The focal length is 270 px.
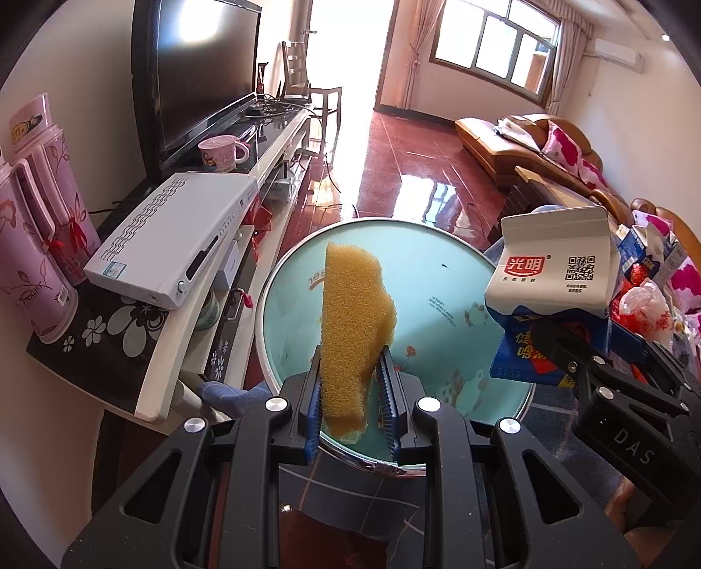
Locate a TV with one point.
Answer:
[197, 75]

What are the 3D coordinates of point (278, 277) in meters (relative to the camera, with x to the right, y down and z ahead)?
(-0.053, -0.008, 0.195)

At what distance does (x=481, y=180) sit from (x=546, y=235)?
7.364ft

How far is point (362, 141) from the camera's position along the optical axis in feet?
6.908

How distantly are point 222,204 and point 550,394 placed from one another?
0.529 m

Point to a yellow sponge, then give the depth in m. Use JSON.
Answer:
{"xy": [355, 320], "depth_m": 0.110}

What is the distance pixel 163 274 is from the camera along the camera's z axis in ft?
1.032

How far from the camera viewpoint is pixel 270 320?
0.180 metres

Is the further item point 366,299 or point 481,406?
point 481,406

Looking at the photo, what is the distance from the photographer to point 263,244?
0.894 meters

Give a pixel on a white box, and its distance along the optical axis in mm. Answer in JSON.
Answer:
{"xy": [175, 232], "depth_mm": 372}

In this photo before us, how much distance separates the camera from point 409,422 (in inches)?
2.88

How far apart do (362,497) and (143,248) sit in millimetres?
490

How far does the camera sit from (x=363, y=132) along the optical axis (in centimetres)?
226.2

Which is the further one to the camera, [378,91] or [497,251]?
[378,91]

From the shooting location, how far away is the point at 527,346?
12.9cm

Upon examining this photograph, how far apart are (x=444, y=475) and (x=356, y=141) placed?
2405 mm

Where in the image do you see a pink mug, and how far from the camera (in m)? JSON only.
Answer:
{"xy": [219, 153], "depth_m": 0.557}

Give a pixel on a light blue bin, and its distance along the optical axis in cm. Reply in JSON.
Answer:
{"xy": [443, 280], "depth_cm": 28.5}

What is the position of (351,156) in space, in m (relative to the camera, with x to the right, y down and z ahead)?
(0.003, -0.980, 1.847)

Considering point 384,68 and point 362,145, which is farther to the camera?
point 384,68

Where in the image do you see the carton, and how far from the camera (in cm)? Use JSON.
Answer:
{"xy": [557, 280], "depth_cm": 10.4}

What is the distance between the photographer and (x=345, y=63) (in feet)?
7.996
